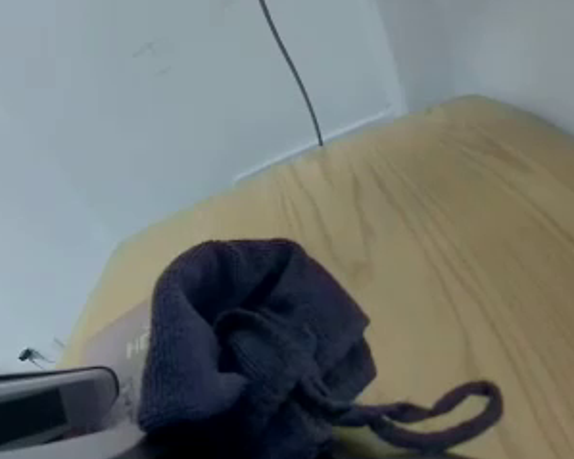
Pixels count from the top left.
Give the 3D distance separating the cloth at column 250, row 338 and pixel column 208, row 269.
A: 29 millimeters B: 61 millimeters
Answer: A
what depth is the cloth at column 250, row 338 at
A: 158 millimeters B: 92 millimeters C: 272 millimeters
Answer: B
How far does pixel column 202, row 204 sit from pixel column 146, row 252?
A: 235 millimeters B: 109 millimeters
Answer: B
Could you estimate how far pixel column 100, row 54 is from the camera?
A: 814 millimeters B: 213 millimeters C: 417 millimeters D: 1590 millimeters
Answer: C
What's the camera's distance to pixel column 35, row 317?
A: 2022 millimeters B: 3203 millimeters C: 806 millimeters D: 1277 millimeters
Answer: C
